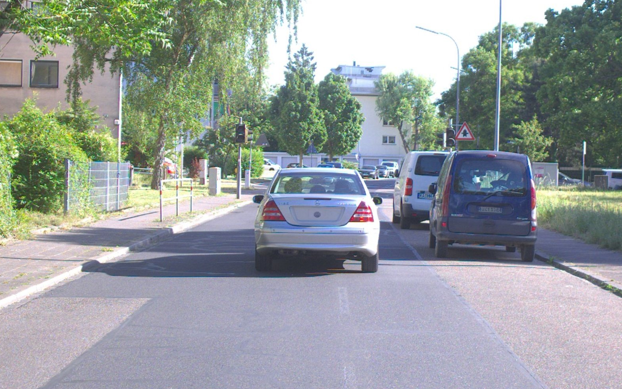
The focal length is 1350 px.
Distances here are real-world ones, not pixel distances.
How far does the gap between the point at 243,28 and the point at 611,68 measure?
2528 centimetres

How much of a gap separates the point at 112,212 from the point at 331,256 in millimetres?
14602

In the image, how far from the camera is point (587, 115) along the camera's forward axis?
65.8 meters

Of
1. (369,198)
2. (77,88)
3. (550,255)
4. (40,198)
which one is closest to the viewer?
(369,198)

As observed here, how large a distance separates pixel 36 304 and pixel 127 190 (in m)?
20.5

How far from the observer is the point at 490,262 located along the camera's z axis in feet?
68.7

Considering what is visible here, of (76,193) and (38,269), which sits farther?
(76,193)

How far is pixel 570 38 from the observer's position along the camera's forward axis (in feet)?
215

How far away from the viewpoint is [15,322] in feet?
41.2

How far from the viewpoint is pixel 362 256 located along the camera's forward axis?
1793 cm

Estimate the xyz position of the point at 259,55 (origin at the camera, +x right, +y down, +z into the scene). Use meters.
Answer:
(-2.05, -5.51, 53.73)

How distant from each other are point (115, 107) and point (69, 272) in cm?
4833

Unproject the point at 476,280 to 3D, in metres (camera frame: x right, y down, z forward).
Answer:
(2.17, 1.13, 17.73)

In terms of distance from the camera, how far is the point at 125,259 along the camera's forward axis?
20.8 meters

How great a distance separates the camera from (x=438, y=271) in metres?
19.1

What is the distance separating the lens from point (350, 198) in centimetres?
1724

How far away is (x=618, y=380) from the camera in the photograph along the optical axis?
32.5 feet

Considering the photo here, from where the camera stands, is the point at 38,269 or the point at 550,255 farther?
the point at 550,255

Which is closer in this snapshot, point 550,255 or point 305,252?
point 305,252

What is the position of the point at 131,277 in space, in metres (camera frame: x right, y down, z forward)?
(-2.30, 1.05, 17.34)

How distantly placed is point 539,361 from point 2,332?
4626 mm

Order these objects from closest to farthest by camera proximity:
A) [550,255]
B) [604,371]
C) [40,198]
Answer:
1. [604,371]
2. [550,255]
3. [40,198]

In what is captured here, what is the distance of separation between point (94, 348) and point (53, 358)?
0.63 m
